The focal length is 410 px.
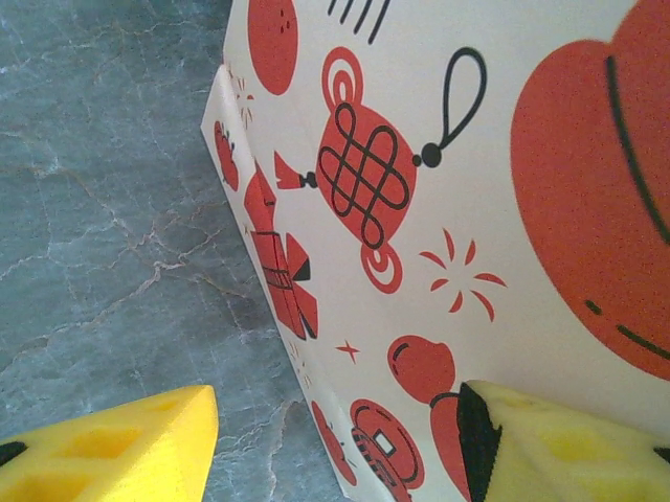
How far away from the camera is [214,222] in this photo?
21.8 cm

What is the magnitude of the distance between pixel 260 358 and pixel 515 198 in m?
0.162

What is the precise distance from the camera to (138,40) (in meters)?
0.226

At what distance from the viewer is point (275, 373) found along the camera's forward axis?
0.689 ft

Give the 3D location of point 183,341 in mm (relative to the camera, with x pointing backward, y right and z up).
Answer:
(-196, -70, -43)

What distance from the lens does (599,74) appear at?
0.061 m

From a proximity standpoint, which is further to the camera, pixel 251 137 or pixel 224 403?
pixel 224 403

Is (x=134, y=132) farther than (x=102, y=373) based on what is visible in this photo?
Yes

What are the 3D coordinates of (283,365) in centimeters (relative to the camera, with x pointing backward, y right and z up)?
(-21.3, -2.4, -5.9)

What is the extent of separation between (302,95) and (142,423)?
0.099m

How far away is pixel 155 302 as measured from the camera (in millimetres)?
195

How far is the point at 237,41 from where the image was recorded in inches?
6.13

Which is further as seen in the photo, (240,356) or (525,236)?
(240,356)

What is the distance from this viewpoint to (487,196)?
0.275 feet

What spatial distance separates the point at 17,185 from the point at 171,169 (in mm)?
67

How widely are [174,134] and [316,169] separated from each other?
0.125m

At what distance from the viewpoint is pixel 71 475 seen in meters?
0.058

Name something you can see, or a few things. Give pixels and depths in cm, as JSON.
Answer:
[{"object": "table", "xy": [95, 209], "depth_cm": 19.5}]
